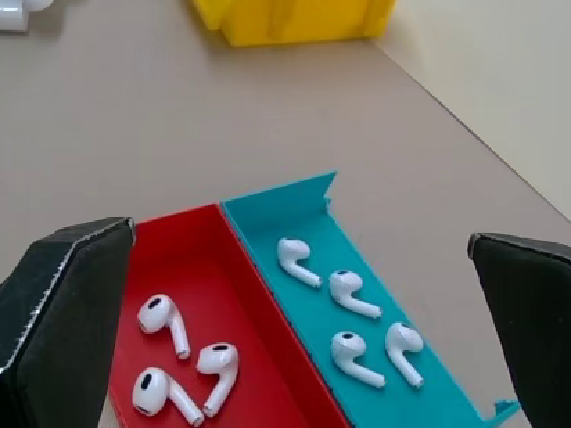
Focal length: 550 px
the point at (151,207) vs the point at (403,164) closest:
point at (151,207)
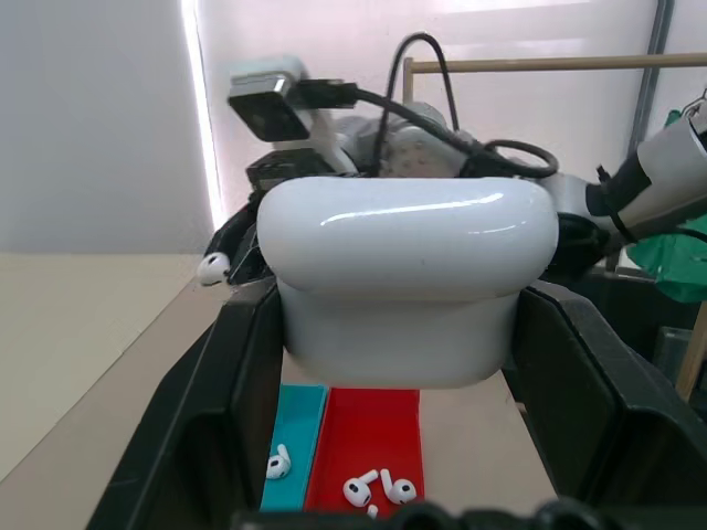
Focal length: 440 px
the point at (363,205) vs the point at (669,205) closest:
point at (363,205)
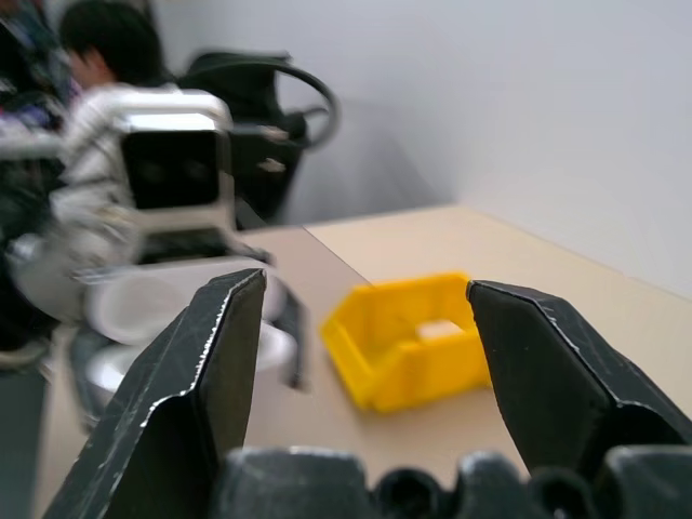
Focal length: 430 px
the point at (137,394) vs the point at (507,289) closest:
point at (137,394)
